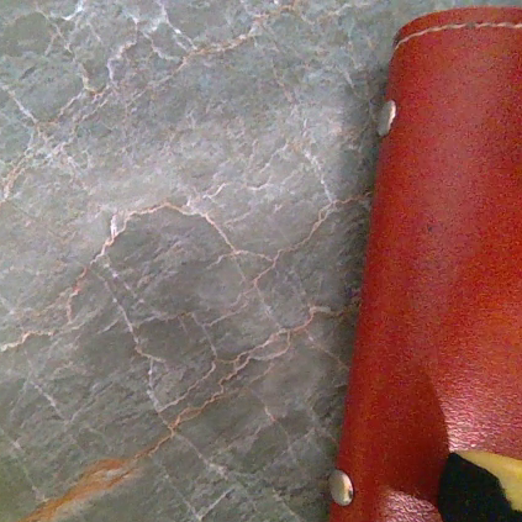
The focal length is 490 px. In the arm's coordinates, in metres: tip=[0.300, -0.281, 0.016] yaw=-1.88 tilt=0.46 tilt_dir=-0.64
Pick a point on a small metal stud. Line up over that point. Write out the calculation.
Small metal stud: pixel (339, 488)
Going straight down, the gripper lands at: (196, 465)
Gap right in the image ≈ 0.027 m
Gap up in the image ≈ -0.004 m
Image right, in the arm's axes = (cos(yaw), sin(yaw)) = (cos(-1.88), sin(-1.88)) = (-0.304, -0.953)
Image up, in the arm's axes = (-sin(yaw), cos(yaw)) = (0.953, -0.304)
Move = gap right · image right + gap up · image up = 0.027 · (-0.304, -0.953) + (-0.004) · (0.953, -0.304) = (-0.012, -0.025) m
Goal = tip + move = (0.300, -0.281) + (-0.012, -0.025) = (0.288, -0.306) m
Distance to move = √((-0.012)² + (-0.025)²) = 0.028 m
Lined up before the move (within 0.02 m)? 0.028 ≥ 0.02, so no
